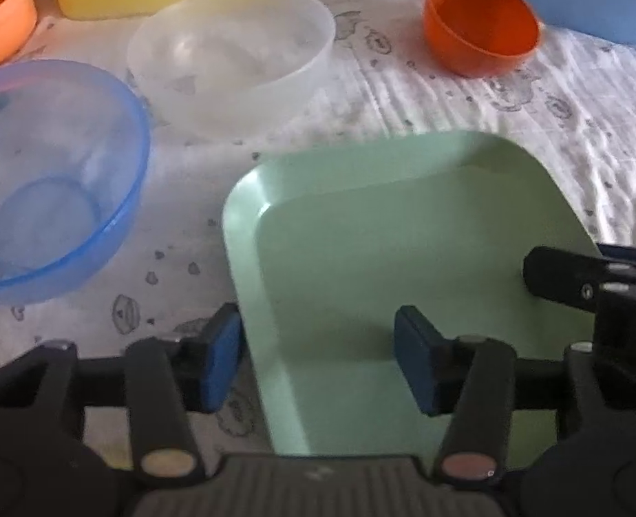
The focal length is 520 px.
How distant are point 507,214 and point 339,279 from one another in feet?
0.245

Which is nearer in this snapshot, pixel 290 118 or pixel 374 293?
pixel 374 293

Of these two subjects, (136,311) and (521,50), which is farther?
(521,50)

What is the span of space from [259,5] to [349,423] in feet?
0.647

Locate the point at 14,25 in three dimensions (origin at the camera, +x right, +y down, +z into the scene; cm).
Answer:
(-17.7, -12.9, 23.5)

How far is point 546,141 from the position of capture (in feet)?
0.778

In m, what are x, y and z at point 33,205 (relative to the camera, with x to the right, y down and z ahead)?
(-0.123, -0.020, 0.196)

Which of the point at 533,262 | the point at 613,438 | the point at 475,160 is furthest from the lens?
the point at 475,160

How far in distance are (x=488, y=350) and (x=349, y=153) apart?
0.369 ft

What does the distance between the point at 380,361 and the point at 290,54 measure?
0.546ft

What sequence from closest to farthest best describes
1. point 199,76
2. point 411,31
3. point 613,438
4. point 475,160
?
point 613,438, point 475,160, point 199,76, point 411,31

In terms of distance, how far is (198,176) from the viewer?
21.2cm

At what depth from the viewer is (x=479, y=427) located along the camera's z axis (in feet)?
0.240

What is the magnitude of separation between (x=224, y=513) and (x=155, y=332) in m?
0.130

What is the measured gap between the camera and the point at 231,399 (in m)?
0.160

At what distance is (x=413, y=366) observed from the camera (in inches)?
5.11

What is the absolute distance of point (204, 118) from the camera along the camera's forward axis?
0.684 ft

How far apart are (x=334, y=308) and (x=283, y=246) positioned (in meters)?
0.030

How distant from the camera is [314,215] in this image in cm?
19.3

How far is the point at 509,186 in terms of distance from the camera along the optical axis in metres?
0.203

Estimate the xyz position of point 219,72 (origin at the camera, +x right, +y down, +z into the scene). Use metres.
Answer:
(-0.049, -0.091, 0.238)

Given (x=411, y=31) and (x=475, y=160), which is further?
(x=411, y=31)

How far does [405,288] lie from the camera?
0.181 m
